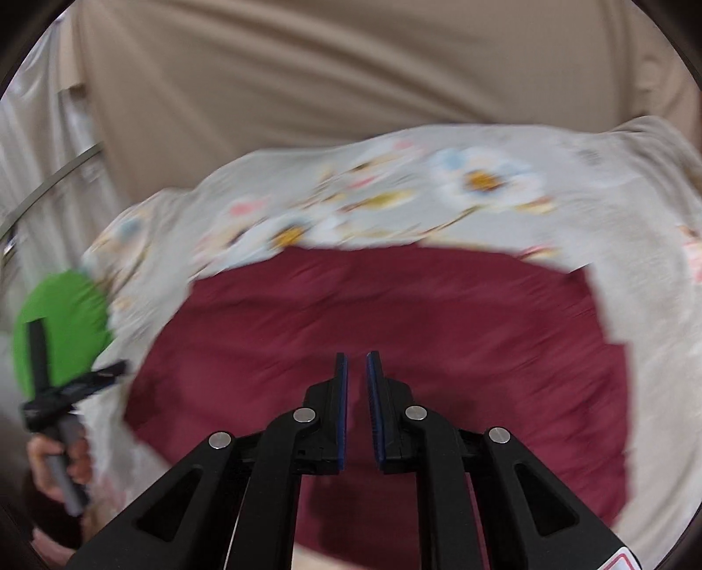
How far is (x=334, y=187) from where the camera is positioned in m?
0.434

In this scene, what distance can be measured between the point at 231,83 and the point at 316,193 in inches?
12.12

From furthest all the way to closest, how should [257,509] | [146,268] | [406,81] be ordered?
[146,268]
[406,81]
[257,509]

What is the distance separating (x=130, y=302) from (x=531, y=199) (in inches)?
27.60

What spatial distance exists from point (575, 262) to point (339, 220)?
323 millimetres

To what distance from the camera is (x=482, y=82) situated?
332mm

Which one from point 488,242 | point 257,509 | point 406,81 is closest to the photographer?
point 257,509

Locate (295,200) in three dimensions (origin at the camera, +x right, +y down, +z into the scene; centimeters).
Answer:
(-10.4, -16.5, 46.0)

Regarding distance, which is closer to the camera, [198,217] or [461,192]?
[461,192]

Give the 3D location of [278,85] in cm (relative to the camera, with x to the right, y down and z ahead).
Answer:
(-14.1, -39.1, 38.6)

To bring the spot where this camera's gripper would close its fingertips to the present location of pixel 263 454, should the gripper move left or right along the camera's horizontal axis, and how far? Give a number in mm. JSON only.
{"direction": "left", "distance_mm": 24}

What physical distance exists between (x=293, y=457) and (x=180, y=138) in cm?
71.9

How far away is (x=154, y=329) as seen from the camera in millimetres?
327

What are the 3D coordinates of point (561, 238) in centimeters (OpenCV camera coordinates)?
(24.8, -6.4, 24.6)

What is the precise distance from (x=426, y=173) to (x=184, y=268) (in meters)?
0.449

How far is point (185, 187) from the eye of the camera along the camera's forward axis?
626 mm

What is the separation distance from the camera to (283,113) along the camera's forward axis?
44.5cm

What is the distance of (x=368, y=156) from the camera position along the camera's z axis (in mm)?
451

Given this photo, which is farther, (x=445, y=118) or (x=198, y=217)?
(x=198, y=217)

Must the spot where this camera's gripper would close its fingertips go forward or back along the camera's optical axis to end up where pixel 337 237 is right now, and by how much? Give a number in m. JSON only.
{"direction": "forward", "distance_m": 0.245}

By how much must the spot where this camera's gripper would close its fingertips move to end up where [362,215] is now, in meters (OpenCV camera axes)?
(0.013, -0.147, 0.248)

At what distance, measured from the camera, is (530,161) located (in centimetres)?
32.5

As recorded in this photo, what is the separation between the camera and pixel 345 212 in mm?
395

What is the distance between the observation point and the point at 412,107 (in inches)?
16.34

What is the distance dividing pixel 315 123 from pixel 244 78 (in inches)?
7.10

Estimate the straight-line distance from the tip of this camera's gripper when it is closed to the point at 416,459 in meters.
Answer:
0.069
